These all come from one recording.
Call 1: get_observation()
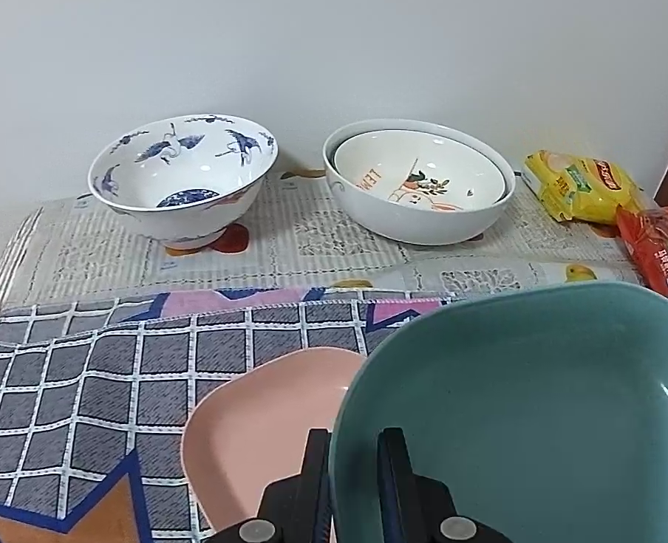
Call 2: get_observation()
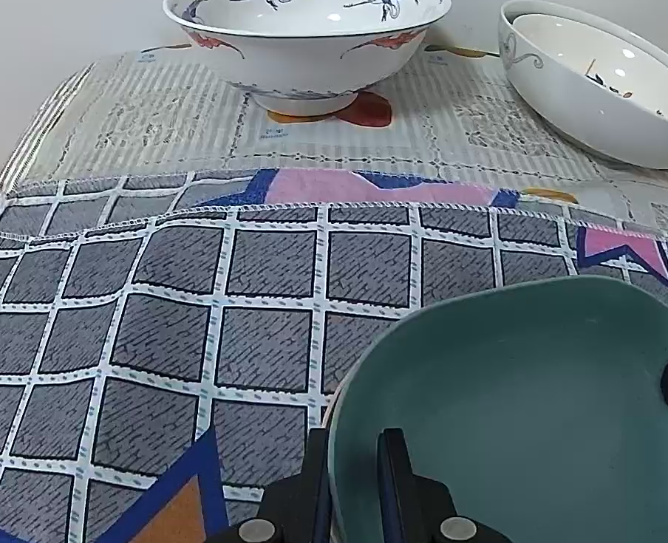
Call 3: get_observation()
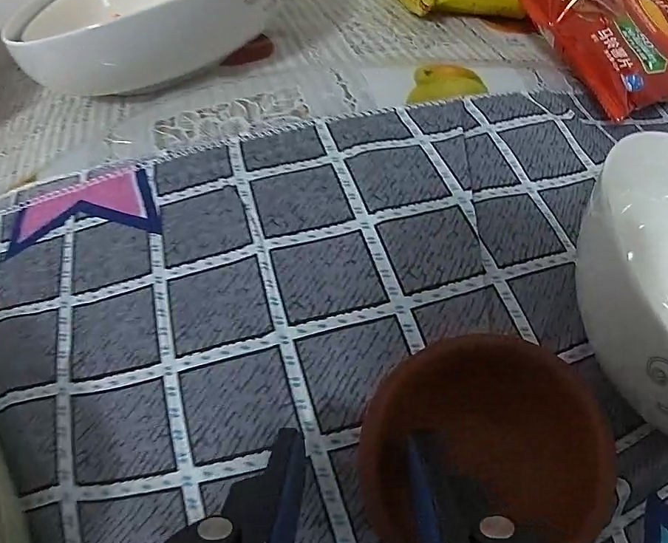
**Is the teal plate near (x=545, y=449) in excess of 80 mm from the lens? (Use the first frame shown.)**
yep

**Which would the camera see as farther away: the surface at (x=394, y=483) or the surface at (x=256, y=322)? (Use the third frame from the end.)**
surface at (x=256, y=322)

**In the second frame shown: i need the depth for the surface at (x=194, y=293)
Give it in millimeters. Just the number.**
188

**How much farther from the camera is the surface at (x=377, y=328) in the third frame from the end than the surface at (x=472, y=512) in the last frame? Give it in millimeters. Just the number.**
277

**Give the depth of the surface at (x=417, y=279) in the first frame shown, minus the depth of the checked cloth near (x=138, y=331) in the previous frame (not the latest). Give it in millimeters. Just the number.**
224

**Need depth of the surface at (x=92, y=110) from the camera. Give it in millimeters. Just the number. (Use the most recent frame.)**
242

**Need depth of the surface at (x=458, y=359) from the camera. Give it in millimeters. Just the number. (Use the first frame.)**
132

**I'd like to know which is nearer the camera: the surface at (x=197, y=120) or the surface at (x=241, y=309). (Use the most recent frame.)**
surface at (x=241, y=309)

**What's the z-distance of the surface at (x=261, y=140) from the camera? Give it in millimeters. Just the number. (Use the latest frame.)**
207

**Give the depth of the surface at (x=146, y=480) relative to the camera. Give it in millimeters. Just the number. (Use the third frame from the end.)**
248

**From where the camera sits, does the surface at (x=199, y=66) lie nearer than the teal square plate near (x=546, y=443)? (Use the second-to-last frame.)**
nope

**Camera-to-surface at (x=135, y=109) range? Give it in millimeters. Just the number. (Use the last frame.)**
234

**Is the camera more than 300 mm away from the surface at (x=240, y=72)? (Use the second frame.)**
nope

